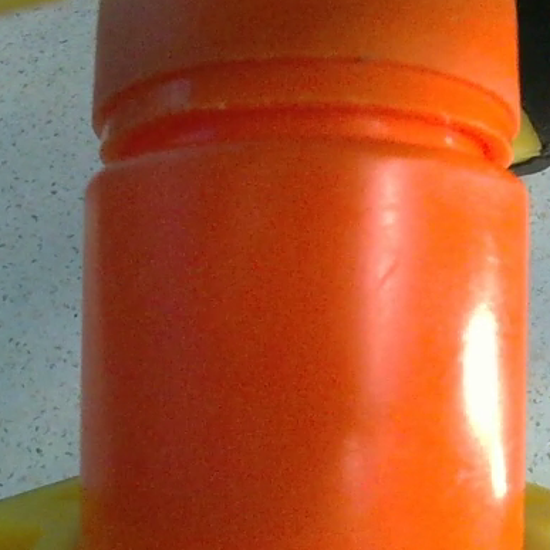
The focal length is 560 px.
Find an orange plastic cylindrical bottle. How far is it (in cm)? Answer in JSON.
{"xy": [304, 375], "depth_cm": 5.0}
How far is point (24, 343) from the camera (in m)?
0.282
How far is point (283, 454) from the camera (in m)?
0.050
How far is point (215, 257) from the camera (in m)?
0.051
